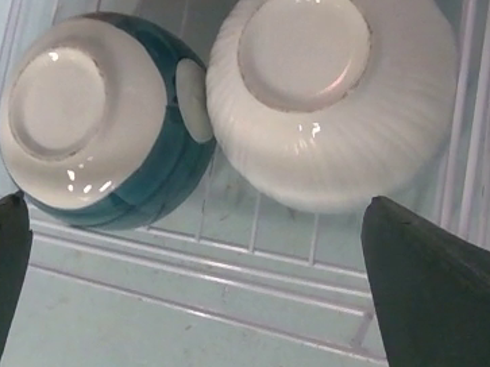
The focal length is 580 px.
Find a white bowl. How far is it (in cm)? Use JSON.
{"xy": [332, 66], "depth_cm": 22.0}
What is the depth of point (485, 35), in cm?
28.4
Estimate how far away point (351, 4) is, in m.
0.221
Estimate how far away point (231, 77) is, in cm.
24.5
